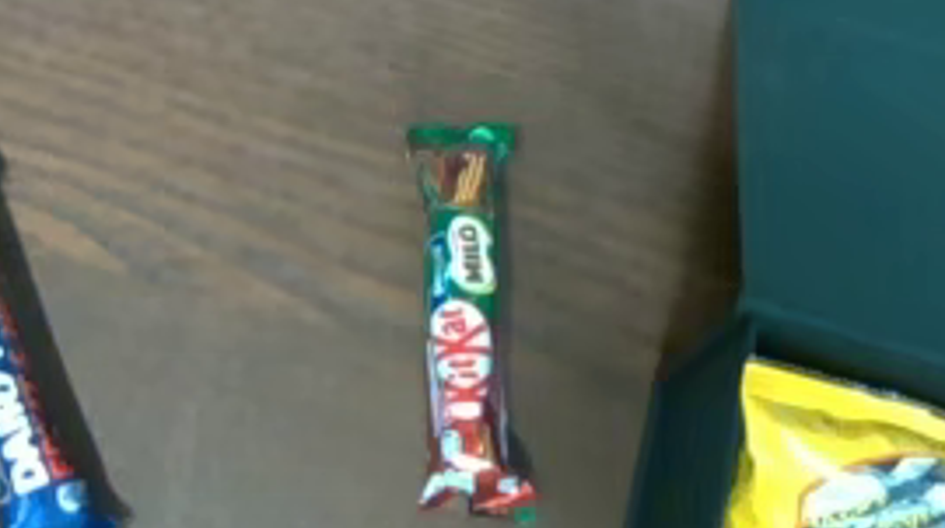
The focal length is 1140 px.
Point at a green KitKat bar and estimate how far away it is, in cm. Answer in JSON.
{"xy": [463, 312], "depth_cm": 36.7}
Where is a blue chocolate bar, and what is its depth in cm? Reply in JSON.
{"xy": [1, 358], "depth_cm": 34.8}
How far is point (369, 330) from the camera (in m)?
0.39
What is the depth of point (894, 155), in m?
0.39
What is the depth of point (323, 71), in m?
0.42
